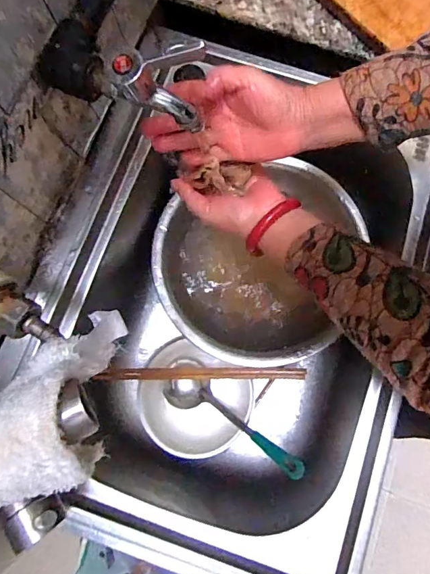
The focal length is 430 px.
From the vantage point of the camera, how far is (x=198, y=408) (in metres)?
0.568

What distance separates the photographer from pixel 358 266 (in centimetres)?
34.5

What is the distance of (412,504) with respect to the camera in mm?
1056

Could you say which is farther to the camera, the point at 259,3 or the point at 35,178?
the point at 259,3

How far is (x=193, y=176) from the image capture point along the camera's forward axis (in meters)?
0.445

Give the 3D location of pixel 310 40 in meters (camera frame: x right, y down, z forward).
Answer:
(0.115, -0.294, 0.478)

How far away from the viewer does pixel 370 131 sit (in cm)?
35.7

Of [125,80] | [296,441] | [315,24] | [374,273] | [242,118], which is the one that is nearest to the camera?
[125,80]

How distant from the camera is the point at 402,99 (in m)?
0.331

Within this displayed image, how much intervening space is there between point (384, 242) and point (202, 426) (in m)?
0.363

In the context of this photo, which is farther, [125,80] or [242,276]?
[242,276]

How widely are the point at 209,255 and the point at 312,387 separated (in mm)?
227

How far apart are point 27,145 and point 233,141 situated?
183mm

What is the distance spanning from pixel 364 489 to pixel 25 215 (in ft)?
1.344

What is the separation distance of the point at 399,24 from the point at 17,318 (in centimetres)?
48.6

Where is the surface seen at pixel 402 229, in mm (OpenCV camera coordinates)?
(281, -87, 615)

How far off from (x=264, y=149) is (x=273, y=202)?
5.2 centimetres

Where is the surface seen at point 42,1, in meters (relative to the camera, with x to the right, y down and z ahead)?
(-0.131, -0.219, 0.321)

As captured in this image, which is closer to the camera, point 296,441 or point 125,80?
point 125,80

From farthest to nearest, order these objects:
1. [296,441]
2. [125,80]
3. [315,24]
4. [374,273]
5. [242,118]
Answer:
[296,441] → [315,24] → [242,118] → [374,273] → [125,80]

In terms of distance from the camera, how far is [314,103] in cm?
35.4

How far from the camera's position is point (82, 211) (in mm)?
480

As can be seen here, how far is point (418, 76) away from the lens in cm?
31.9
